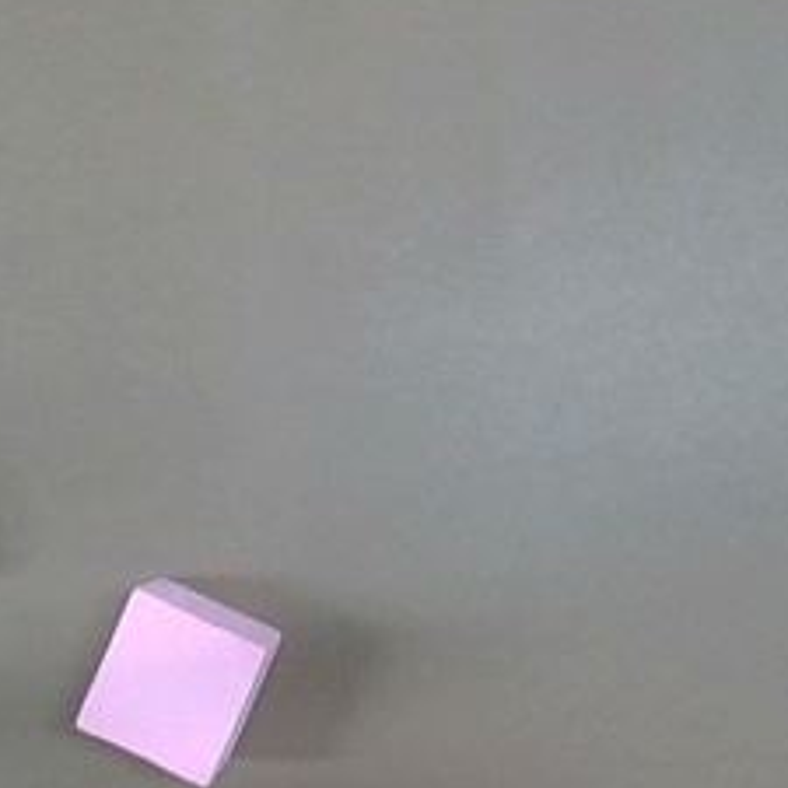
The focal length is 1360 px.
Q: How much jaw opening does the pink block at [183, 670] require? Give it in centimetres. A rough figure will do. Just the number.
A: 6
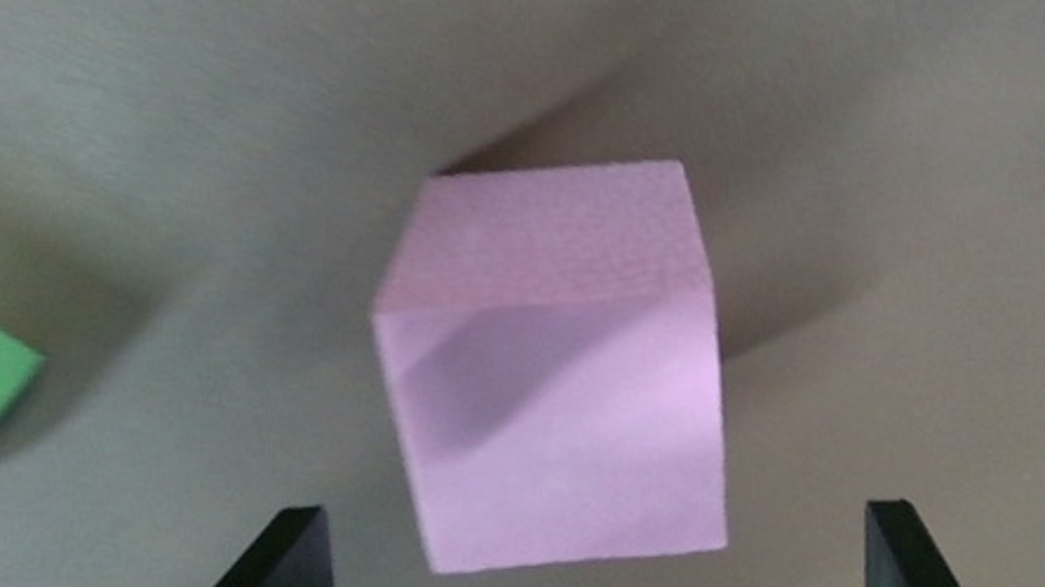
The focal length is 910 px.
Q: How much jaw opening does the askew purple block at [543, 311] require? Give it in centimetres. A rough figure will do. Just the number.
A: 6
